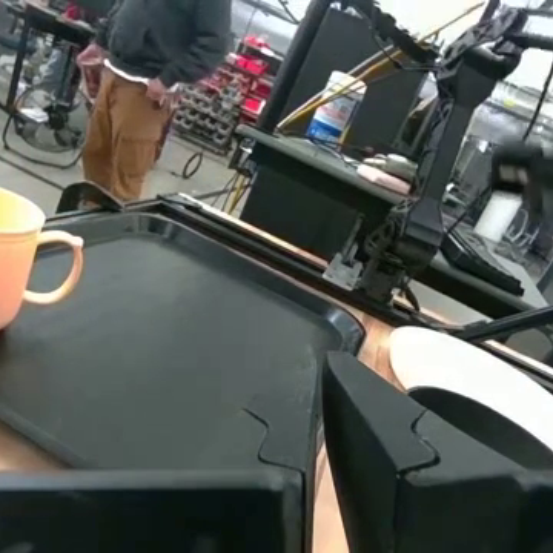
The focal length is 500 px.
Operator: which way to slide the tray at pixel column 163, row 338 so it lines up with the gripper, left or right in the photo?
Robot: right
Operator: Would going 800 millimeters forward leave the gripper's fingertips short of the tray at pixel column 163, row 338? Return a boolean.
Robot: false
